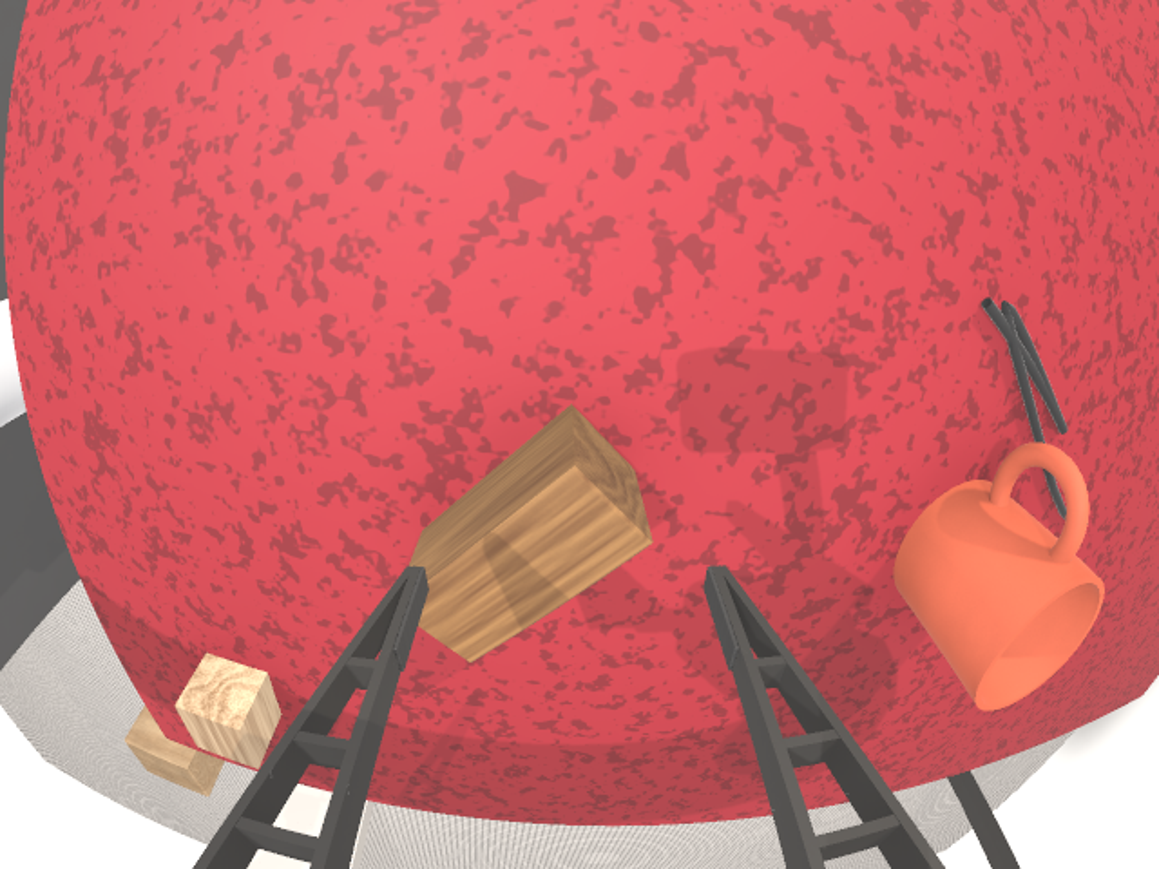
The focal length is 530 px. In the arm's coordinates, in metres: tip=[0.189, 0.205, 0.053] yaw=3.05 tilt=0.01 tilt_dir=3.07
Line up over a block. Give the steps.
Block: pixel (529, 536)
Spot straight below the gripper: (564, 502)
Offset right in the picture ~ -0.010 m
Offset up in the picture ~ -0.011 m
Picture right, in the arm's axes = (cos(yaw), sin(yaw)) = (cos(3.05), sin(3.05)) = (-0.996, 0.091)
Picture up, in the arm's axes = (-sin(yaw), cos(yaw)) = (-0.091, -0.996)
Move = offset right * picture right + offset up * picture up = -0.010 * (-0.996, 0.091) + (-0.011) * (-0.091, -0.996) = (0.011, 0.010) m
Target = tip + move = (0.189, 0.205) + (0.011, 0.010) = (0.200, 0.215) m
Length of the move = sqrt(0.011**2 + 0.010**2) = 0.015 m
Lined up to begin with (within 0.02 m)? 0.015 < 0.02, so yes
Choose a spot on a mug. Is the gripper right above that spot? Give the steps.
Mug: pixel (1002, 580)
Spot straight below the gripper: (564, 502)
Offset right in the picture ~ 0.165 m
Offset up in the picture ~ -0.038 m
Picture right, in the arm's axes = (cos(yaw), sin(yaw)) = (cos(3.05), sin(3.05)) = (-0.996, 0.091)
Picture up, in the arm's axes = (-sin(yaw), cos(yaw)) = (-0.091, -0.996)
Move = offset right * picture right + offset up * picture up = 0.165 * (-0.996, 0.091) + (-0.038) * (-0.091, -0.996) = (-0.161, 0.053) m
Target = tip + move = (0.189, 0.205) + (-0.161, 0.053) = (0.028, 0.258) m
Length of the move = sqrt((-0.161)**2 + 0.053**2) = 0.169 m
Lined up (within 0.02 m)? 0.169 >= 0.02, so no
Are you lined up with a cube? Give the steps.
Cube: pixel (230, 710)
Spot straight below the gripper: (564, 502)
Offset right in the picture ~ -0.176 m
Offset up in the picture ~ -0.143 m
Picture right, in the arm's axes = (cos(yaw), sin(yaw)) = (cos(3.05), sin(3.05)) = (-0.996, 0.091)
Picture up, in the arm's axes = (-sin(yaw), cos(yaw)) = (-0.091, -0.996)
Move = offset right * picture right + offset up * picture up = -0.176 * (-0.996, 0.091) + (-0.143) * (-0.091, -0.996) = (0.188, 0.126) m
Target = tip + move = (0.189, 0.205) + (0.188, 0.126) = (0.377, 0.331) m
Length of the move = sqrt(0.188**2 + 0.126**2) = 0.226 m
Lined up (within 0.02 m)? 0.226 >= 0.02, so no
